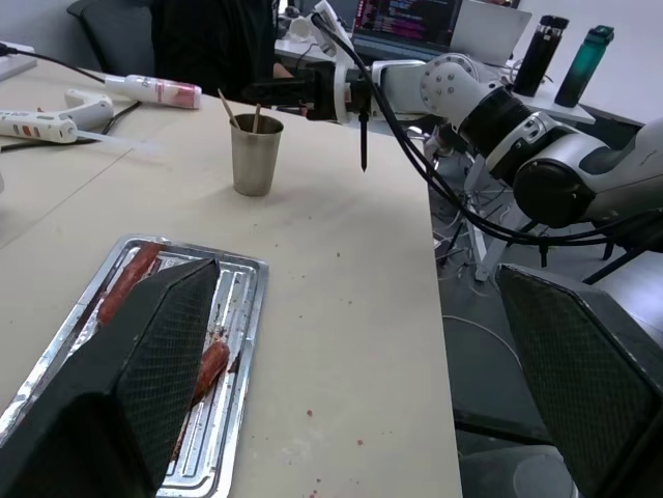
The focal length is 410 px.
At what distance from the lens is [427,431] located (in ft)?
0.917

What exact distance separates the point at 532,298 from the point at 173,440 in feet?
0.256

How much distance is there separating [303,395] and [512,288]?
21.7cm

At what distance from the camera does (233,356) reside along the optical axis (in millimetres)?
295

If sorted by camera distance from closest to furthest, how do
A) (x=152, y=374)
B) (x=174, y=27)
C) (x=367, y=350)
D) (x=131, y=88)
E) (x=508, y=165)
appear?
1. (x=152, y=374)
2. (x=367, y=350)
3. (x=508, y=165)
4. (x=131, y=88)
5. (x=174, y=27)

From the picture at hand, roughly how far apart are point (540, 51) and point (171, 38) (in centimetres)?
108.1

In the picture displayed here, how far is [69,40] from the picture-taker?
0.834 m

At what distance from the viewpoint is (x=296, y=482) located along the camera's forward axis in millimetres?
238

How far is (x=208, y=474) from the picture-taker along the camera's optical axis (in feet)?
0.750

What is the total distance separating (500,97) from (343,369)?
0.971ft

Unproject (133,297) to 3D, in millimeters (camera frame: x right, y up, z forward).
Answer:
(-35, -8, 73)

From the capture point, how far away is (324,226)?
1.493ft

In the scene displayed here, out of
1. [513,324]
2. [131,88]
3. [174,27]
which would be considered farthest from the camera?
[174,27]

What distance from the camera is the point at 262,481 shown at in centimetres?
23.4

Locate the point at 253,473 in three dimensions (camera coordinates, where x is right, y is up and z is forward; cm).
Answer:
(-4.5, -13.1, 23.7)

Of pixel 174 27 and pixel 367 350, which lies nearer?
pixel 367 350

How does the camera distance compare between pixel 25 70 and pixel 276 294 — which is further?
pixel 25 70

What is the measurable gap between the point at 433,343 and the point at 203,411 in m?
0.190

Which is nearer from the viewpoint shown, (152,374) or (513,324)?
(152,374)

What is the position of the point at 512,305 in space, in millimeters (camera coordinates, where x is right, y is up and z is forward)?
(43, -13, 96)

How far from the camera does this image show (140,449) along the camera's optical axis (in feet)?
0.206

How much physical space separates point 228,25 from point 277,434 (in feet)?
2.957

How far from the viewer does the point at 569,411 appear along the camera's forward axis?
7.2cm
